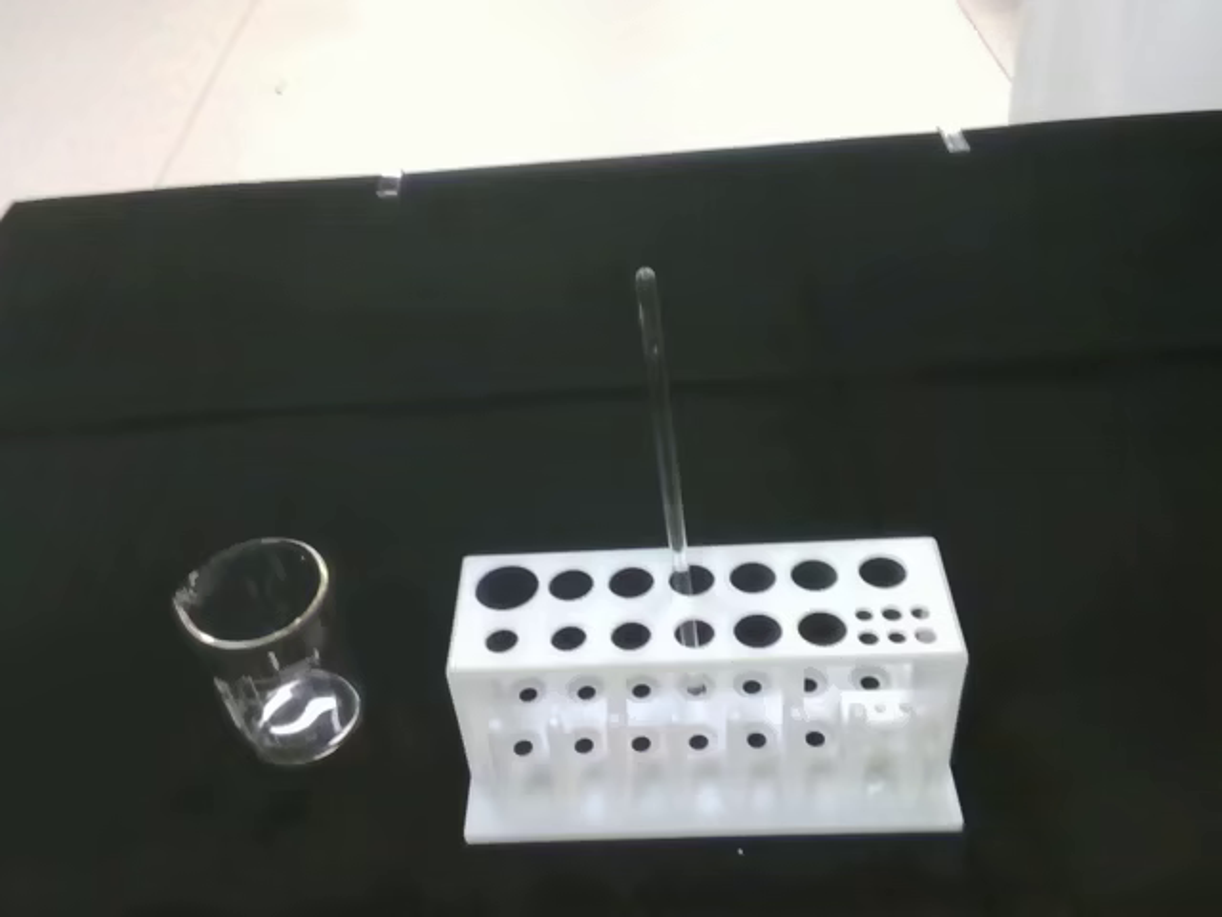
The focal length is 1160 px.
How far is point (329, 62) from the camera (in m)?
2.579
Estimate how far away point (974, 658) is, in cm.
61.5
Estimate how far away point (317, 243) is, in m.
0.983
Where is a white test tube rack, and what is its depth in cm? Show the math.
Location: (707, 686)
Endpoints: (451, 696), (963, 683)
Span in the image = √((963 − 451)² + (696 − 683)²) = 512 px
Real span ≈ 22.8 cm
Depth = focal length × real span ÷ span in the image = 1160 × 22.8 ÷ 512 = 51.7 cm
